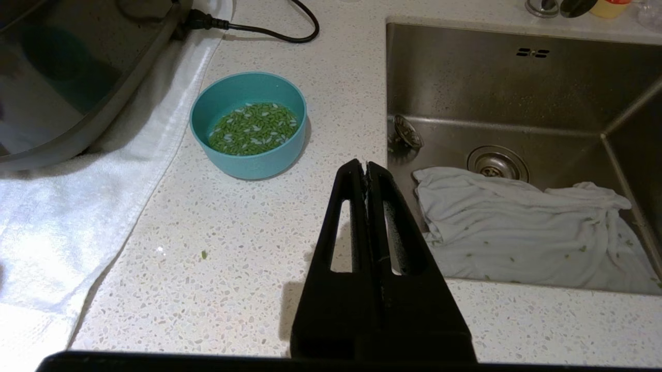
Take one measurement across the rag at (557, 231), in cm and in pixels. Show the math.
True size ≈ 36.6 cm
Opposite edges: (424, 220), (637, 238)
Size in pixels = √((637 − 424)² + (238 − 220)²) = 214 px
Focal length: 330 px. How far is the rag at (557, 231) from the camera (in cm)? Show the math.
Depth = focal length × true size ÷ size in pixels = 330 × 36.6 ÷ 214 = 56.4 cm
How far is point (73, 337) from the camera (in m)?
0.273
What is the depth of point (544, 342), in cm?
28.0
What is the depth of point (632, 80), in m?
0.550
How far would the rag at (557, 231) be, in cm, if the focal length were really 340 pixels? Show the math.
Depth = focal length × true size ÷ size in pixels = 340 × 36.6 ÷ 214 = 58.1 cm
